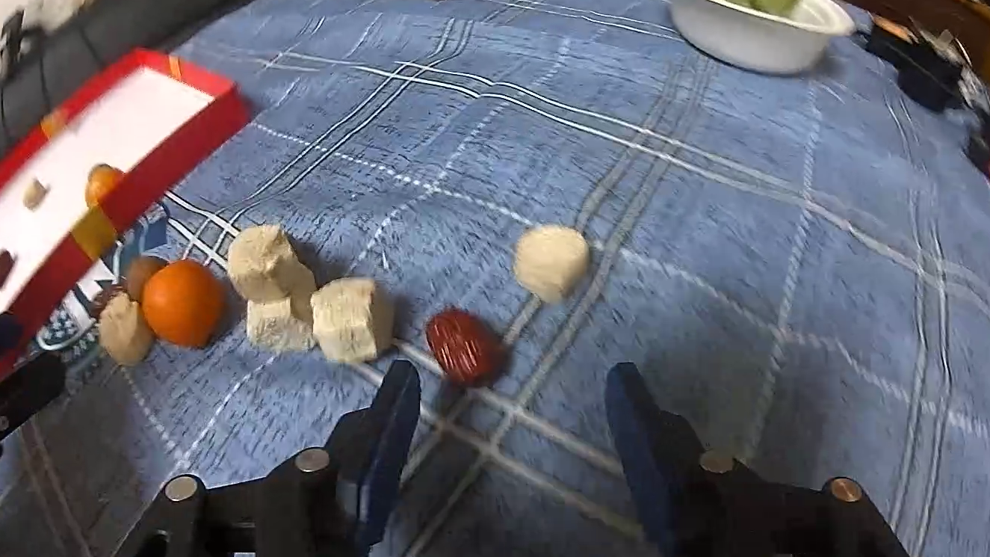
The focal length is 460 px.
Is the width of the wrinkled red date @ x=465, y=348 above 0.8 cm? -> yes
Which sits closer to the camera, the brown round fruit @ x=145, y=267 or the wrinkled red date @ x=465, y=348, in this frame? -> the wrinkled red date
